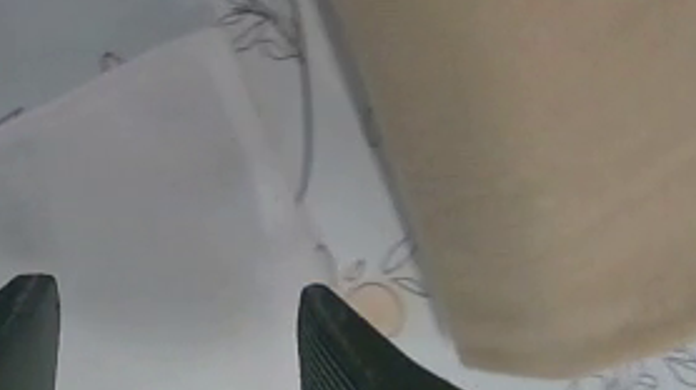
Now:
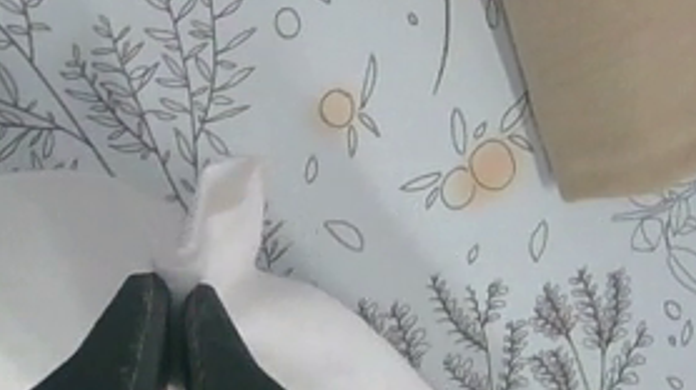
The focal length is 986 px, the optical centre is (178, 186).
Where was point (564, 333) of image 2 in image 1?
out of view
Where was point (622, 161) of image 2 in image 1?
[525, 340]
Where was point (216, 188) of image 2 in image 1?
moved
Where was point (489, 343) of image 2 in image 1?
out of view
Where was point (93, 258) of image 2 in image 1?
out of view
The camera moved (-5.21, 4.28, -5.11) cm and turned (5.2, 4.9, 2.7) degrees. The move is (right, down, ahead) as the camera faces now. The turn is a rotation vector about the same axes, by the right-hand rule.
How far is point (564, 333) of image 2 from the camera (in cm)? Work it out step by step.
In image 1: out of view, so can't triangulate
Depth: about 24.5 cm
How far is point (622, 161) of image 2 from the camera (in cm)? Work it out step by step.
In image 1: (525, 340)
Lens distortion: small
With the camera's turn undone = (525, 340) rotated by (-5.2, -4.9, -2.7) degrees = (447, 413)
Shift in y = 413 - 161 = 252 px
Pixels from centre = 413 - 186 = 227 px
Depth = (focal length * move down - pixels from centre * move ahead) / shift = (986 * 4.28 - 227 * (-5.11)) / 252 = (4220.08 - (-1159.97)) / 252 = 5380.05 / 252 = 21.3 cm
